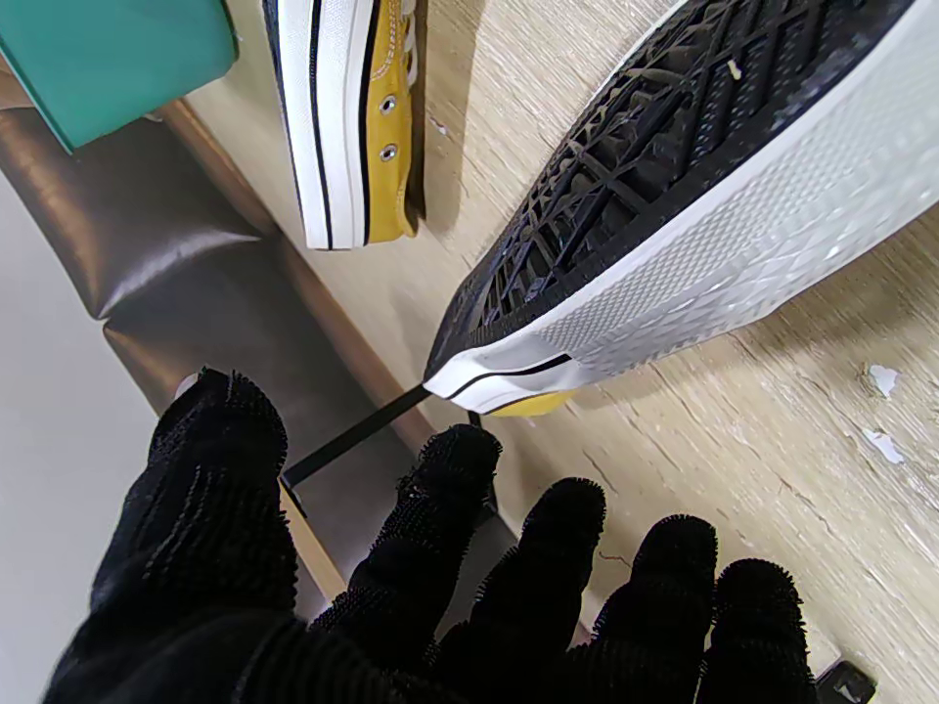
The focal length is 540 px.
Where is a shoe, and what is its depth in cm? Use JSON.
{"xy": [339, 40], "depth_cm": 19.9}
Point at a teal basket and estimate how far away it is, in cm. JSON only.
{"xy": [110, 57], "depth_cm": 36.3}
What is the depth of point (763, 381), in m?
0.176
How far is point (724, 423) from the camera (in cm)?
20.1
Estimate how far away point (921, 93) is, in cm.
6.6
